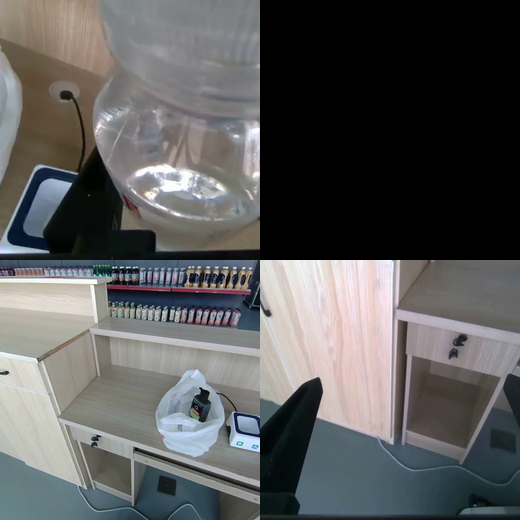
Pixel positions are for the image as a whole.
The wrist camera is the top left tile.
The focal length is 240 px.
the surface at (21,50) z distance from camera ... 476 millimetres
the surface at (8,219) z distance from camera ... 324 millimetres
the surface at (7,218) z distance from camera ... 324 millimetres
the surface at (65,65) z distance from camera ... 476 millimetres
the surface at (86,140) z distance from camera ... 404 millimetres
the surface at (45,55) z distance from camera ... 475 millimetres
